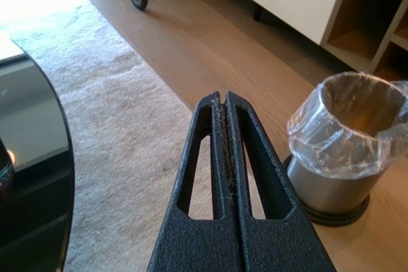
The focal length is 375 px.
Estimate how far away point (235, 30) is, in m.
1.49
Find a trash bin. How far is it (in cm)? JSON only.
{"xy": [356, 143], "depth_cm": 68.4}
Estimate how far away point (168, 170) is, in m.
1.00
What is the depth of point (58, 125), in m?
0.49
